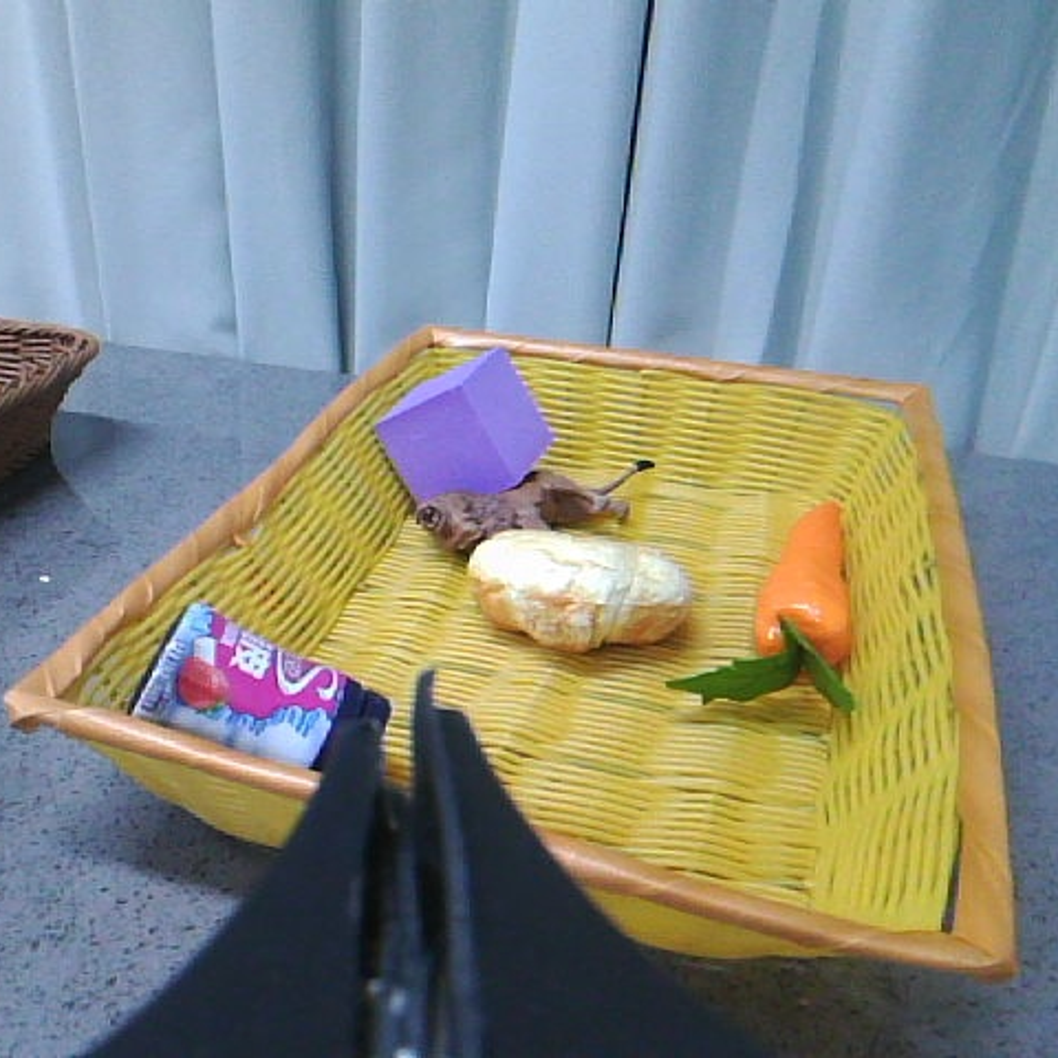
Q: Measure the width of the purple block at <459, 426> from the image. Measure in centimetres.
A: Probably around 8.1 cm.
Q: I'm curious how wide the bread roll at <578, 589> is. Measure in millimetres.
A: Around 50 mm, I'd say.
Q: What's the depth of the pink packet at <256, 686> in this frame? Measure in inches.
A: About 14.1 in from the camera.
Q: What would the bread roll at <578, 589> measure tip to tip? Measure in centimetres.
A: 9.4 cm.
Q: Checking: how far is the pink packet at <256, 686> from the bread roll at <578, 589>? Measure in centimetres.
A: Best guess: 15.4 cm.
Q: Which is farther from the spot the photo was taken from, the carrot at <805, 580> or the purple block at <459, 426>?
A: The purple block, I'd say.
